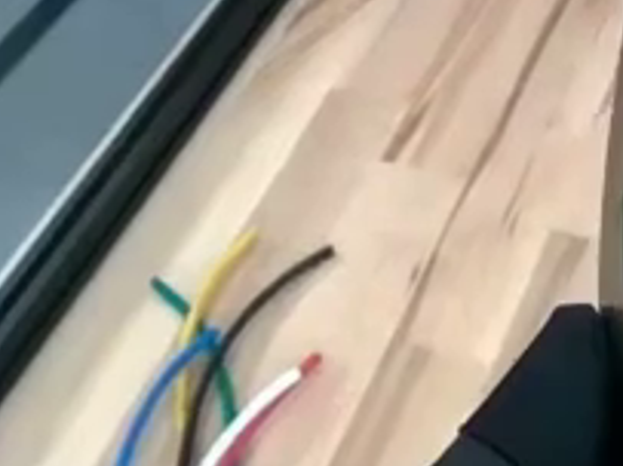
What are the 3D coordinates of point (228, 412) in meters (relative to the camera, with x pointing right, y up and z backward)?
(-0.029, -0.068, -0.397)

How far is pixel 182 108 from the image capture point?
0.498 m

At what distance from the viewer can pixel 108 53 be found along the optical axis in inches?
74.25

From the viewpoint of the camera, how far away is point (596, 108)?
445 mm

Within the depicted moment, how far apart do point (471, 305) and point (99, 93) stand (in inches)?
59.55

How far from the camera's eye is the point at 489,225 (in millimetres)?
422

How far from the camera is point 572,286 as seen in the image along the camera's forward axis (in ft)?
1.289

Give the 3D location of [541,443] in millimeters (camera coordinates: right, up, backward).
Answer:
(17, -15, -71)

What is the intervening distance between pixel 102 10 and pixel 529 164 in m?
1.650

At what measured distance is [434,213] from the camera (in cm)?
43.3

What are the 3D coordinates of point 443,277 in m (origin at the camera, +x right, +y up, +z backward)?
(0.056, -0.018, -0.412)

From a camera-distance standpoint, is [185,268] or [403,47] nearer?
[185,268]

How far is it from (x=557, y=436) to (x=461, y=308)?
0.333m

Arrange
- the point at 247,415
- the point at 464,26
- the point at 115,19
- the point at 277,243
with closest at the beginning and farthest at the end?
the point at 247,415 < the point at 277,243 < the point at 464,26 < the point at 115,19

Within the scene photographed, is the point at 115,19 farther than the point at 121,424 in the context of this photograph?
Yes

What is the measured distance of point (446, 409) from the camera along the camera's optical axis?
0.376 m

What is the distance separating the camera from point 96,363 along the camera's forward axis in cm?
43.2

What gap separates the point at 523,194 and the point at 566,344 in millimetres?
347

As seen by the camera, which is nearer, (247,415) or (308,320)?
(247,415)

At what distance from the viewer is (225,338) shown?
0.417 m

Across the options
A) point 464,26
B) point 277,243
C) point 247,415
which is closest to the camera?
point 247,415

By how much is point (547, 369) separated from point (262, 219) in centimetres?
37.4

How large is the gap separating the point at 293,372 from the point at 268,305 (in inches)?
1.72
